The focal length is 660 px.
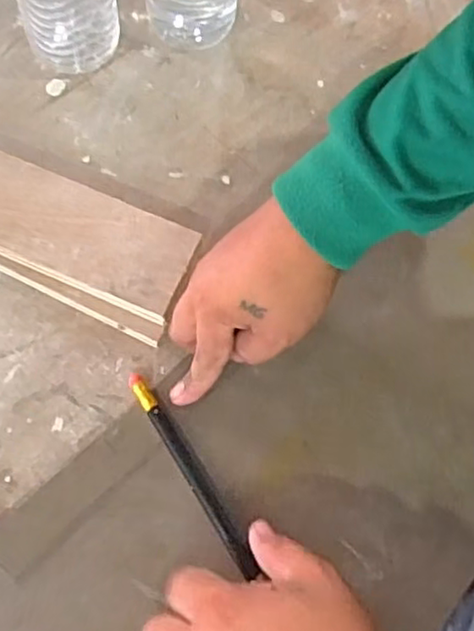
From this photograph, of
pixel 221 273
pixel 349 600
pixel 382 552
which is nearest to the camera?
pixel 349 600

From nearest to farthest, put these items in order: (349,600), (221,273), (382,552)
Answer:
(349,600) → (221,273) → (382,552)

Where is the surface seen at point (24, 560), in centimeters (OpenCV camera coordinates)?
(-12.2, 13.7, 39.9)

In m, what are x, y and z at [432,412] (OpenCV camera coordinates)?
(0.130, 0.062, 0.456)

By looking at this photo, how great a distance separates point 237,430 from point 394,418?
0.105 metres

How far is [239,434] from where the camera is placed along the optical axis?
440 mm

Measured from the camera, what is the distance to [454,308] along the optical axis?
479 mm

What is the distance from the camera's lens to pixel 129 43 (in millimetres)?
543

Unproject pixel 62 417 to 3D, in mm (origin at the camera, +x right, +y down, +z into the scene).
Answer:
(-114, 64, 440)

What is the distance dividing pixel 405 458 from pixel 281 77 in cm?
31.7

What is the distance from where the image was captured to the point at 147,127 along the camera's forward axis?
1.681 feet

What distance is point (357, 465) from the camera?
439 millimetres

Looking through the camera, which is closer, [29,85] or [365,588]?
[365,588]

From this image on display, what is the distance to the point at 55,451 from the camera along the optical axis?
0.433m

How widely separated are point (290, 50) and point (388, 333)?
0.865ft

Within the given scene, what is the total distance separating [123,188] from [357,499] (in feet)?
0.896

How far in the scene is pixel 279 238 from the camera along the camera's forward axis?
36.4 centimetres

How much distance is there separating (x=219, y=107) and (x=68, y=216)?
164 millimetres

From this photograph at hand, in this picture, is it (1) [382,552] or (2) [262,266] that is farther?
(1) [382,552]

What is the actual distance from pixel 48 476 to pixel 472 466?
0.884ft

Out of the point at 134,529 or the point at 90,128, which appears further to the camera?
the point at 90,128

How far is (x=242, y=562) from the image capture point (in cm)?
41.1

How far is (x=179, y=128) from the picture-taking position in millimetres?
513
